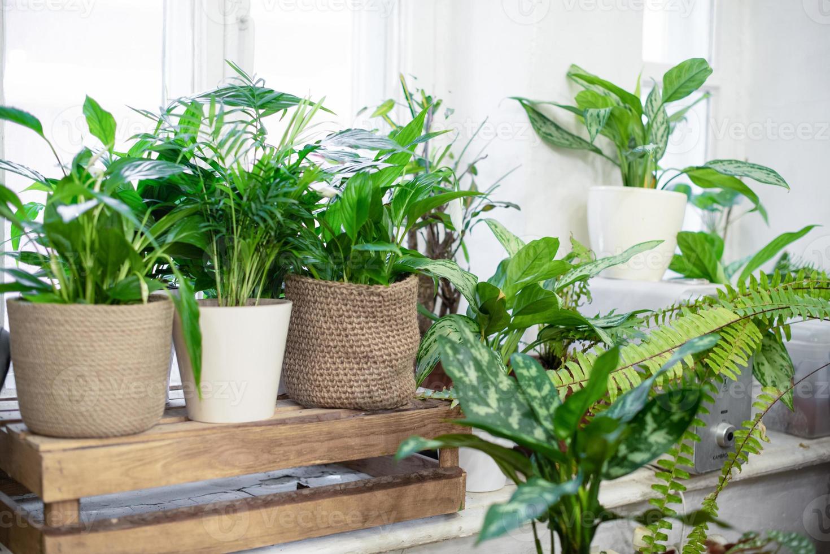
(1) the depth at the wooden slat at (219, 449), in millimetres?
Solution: 1259 mm
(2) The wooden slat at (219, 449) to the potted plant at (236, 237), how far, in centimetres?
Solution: 24.1 cm
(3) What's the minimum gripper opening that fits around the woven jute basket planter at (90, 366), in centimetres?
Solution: 16.5 cm
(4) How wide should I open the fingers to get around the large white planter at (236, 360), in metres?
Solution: 0.131 m
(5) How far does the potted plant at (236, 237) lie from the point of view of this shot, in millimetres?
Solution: 1293 mm
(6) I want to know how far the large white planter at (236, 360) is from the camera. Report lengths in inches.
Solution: 50.4 in
